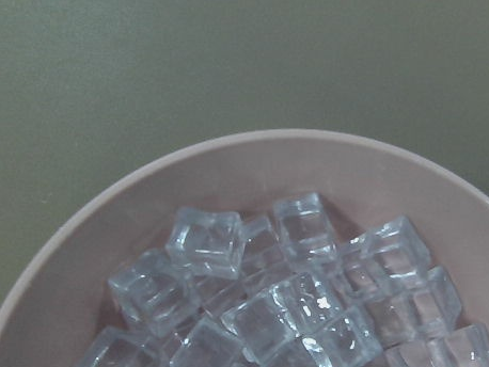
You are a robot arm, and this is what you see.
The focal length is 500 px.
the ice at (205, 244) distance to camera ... 18.1 centimeters
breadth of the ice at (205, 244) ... 2.7 centimeters
